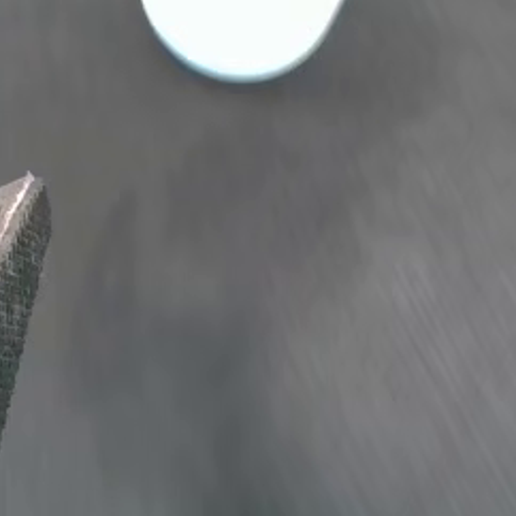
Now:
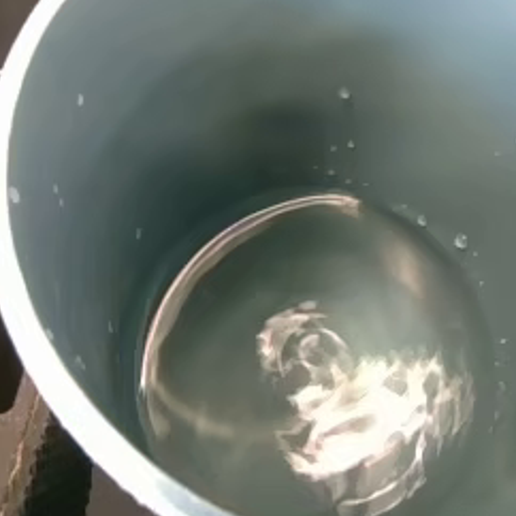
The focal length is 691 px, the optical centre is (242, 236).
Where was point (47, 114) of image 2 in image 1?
out of view
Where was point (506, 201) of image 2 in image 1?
out of view
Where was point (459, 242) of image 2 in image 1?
out of view
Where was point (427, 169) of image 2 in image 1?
out of view
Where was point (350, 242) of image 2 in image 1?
out of view
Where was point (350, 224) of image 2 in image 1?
out of view
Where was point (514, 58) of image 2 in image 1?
out of view
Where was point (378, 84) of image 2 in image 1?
out of view
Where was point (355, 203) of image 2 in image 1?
out of view
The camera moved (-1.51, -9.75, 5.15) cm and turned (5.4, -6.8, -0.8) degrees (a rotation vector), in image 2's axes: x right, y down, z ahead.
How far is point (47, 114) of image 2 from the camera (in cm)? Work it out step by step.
Match in image 1: out of view, so can't triangulate
Depth by eye ≈ 7.3 cm
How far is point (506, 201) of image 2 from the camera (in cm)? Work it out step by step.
Match in image 1: out of view, so can't triangulate
Depth by eye ≈ 10.6 cm
